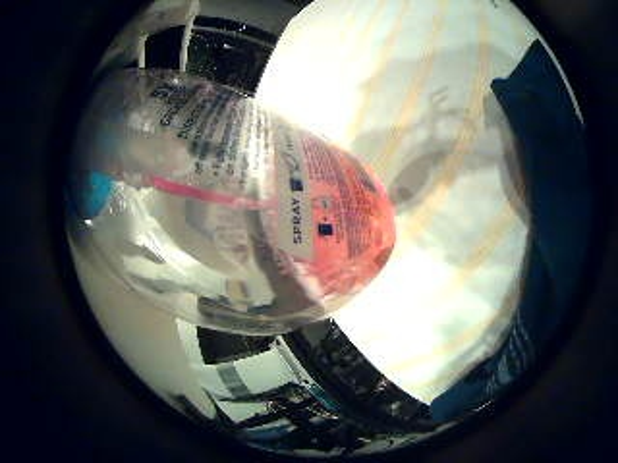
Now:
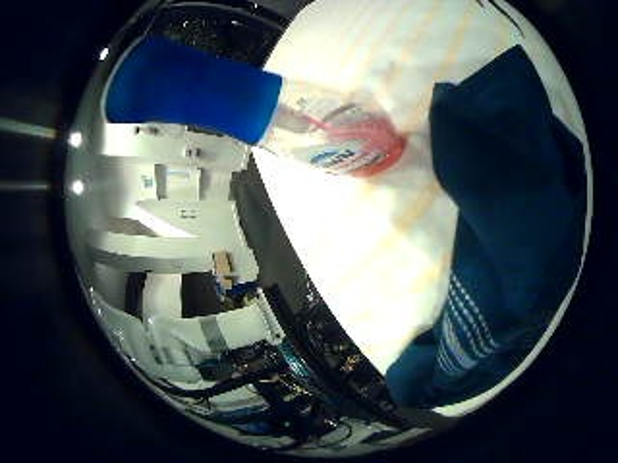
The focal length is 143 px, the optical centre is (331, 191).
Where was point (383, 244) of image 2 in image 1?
[433, 292]
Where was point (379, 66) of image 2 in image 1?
[394, 62]
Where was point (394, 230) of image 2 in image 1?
[448, 276]
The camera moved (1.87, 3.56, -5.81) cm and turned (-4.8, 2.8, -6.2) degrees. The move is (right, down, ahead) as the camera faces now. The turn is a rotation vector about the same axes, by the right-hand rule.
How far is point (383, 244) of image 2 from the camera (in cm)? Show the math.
In image 1: (433, 292)
Lens distortion: too large to triangulate
Depth by eye ≈ 18.0 cm
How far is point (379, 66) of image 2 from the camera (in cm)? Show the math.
In image 1: (394, 62)
Lens distortion: too large to triangulate
Depth by eye ≈ 19.8 cm
